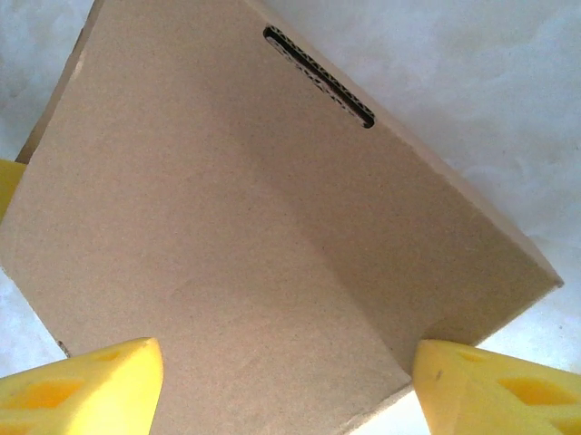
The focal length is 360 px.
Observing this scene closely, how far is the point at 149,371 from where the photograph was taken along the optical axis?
0.09m

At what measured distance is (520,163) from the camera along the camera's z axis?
0.12m

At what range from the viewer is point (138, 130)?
118 mm

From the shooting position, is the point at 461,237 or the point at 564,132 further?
the point at 564,132

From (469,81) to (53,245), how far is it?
0.17 metres

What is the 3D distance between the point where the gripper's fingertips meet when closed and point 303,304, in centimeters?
1.6

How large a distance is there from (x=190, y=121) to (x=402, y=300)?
0.08 metres

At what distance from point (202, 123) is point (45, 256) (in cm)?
9.5

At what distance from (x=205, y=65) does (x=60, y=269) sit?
103mm

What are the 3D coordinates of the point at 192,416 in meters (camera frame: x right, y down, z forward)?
(-0.036, 0.071, 0.128)

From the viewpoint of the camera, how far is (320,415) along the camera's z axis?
10.7 cm

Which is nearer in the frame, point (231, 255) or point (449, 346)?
point (449, 346)

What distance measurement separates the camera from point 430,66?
0.417ft

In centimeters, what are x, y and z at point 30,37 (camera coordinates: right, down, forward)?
(-15.4, -10.9, 21.0)

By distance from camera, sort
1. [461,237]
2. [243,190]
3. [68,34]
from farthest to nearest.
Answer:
[68,34] → [243,190] → [461,237]

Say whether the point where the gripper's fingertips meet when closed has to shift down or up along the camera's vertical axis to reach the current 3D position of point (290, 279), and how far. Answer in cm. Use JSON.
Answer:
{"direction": "up", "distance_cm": 1.8}

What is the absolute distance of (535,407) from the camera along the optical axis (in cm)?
6.1

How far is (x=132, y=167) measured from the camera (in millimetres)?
122

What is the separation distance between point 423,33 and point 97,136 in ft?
0.40

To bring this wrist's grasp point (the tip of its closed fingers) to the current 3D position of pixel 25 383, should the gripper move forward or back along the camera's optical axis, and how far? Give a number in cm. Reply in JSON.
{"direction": "back", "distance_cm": 2.6}

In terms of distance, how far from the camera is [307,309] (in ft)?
0.34

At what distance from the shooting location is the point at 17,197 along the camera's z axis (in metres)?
0.15

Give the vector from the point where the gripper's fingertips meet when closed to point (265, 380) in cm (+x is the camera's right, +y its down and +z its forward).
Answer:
(-0.9, 1.5, 2.0)

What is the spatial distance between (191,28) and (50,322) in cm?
13.4

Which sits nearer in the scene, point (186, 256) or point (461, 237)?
point (461, 237)

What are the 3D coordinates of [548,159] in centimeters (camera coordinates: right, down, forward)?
(8.5, -2.1, 11.6)

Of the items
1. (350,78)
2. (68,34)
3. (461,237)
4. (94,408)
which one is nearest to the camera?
(94,408)
